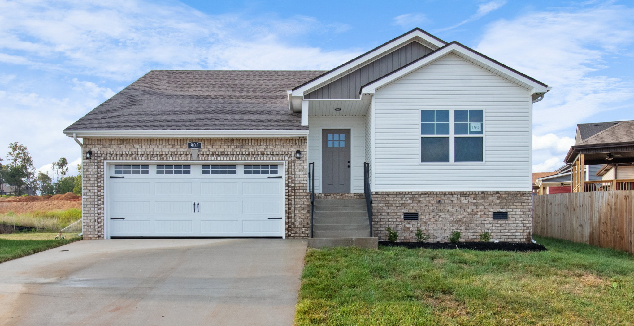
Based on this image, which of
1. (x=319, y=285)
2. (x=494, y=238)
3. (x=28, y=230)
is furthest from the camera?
(x=28, y=230)

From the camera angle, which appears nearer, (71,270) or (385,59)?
(71,270)

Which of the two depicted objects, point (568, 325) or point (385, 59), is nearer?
point (568, 325)

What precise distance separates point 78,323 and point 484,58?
1023 cm

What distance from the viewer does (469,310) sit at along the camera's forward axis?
5.65 meters

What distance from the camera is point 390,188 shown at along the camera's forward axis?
11336 millimetres

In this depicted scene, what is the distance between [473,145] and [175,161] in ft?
26.0

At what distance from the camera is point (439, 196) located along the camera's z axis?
1135 centimetres

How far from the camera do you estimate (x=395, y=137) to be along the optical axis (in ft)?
37.2

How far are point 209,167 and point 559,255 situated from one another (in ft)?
28.5

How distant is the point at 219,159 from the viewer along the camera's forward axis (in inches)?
468

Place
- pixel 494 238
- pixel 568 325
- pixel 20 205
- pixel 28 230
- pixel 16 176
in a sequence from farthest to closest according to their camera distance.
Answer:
pixel 16 176
pixel 20 205
pixel 28 230
pixel 494 238
pixel 568 325

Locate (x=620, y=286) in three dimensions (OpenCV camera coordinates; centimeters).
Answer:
(472, 192, 684)

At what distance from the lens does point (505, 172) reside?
11.3m

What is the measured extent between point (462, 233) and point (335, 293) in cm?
615

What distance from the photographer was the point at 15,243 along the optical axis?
1114 cm

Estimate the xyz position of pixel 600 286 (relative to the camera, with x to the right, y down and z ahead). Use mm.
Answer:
(4393, 1909, 6824)

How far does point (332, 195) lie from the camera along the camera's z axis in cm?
1212

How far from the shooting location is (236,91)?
14.8 metres

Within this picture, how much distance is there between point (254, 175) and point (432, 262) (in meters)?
5.64

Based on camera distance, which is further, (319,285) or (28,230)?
(28,230)

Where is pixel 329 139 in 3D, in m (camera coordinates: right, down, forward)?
(0.39, -0.70, 13.38)

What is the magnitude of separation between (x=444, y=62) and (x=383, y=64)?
169 cm
